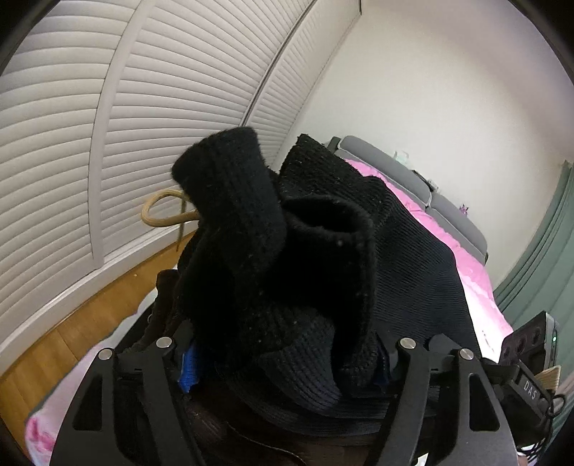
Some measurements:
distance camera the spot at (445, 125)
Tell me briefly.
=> 1.44 m or so.
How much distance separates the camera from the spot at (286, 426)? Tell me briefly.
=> Close to 0.06 m.
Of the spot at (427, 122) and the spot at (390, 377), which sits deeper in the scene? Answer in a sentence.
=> It's the spot at (427, 122).
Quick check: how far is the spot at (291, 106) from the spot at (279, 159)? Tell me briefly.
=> roughly 0.58 m
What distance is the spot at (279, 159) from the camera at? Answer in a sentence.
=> The spot at (279, 159) sits about 2.03 m away.
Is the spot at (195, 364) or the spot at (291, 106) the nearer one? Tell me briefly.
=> The spot at (195, 364), by the look of it.
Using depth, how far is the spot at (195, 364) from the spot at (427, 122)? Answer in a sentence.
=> It's about 2.29 m.
